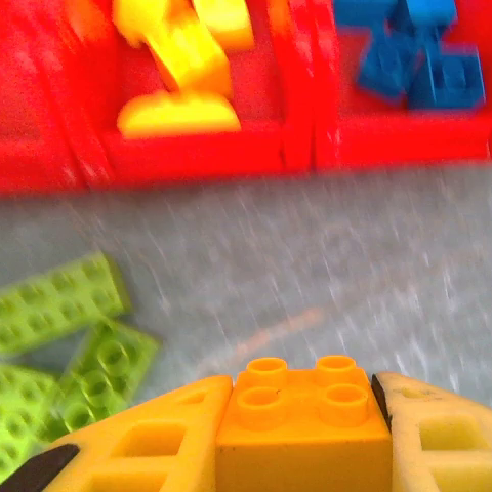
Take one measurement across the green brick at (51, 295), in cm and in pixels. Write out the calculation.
Actual size ≈ 3.4 cm
Edges: (43, 274), (66, 333)
Apparent size = √((66 − 43)² + (333 − 274)²) = 63 px
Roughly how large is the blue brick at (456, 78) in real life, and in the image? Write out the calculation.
Actual size ≈ 3.8 cm
Edges: (414, 79), (481, 78)
Apparent size = √((481 − 414)² + (79 − 78)²) = 67 px
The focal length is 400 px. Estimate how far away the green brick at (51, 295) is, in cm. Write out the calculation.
Depth = focal length × actual size / apparent size = 400 × 3.4 / 63 = 21.6 cm
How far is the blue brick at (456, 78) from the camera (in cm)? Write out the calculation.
Depth = focal length × actual size / apparent size = 400 × 3.8 / 67 = 22.7 cm
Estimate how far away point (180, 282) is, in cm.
23.5
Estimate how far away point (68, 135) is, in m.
0.193
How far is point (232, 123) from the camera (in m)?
0.221
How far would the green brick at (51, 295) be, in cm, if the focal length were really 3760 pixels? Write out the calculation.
Depth = focal length × actual size / apparent size = 3760 × 3.4 / 63 = 202.9 cm
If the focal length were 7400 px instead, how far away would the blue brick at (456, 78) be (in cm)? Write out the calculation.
Depth = focal length × actual size / apparent size = 7400 × 3.8 / 67 = 419.7 cm
